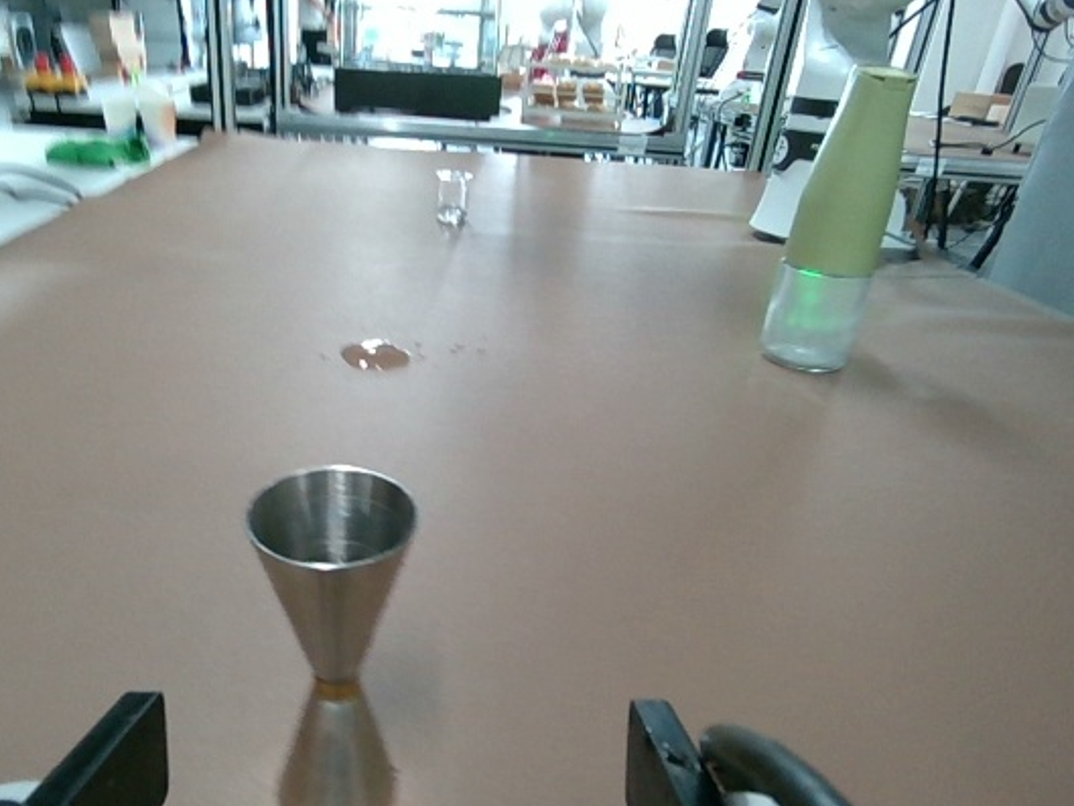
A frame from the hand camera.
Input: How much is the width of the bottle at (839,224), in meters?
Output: 0.065 meters
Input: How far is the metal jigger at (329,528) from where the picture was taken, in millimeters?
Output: 237 millimeters
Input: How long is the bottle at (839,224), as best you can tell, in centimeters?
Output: 23.3 centimeters
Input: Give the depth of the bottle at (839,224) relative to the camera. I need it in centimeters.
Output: 61.2 centimeters
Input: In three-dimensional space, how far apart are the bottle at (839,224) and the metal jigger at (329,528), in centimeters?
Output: 54.5 centimeters
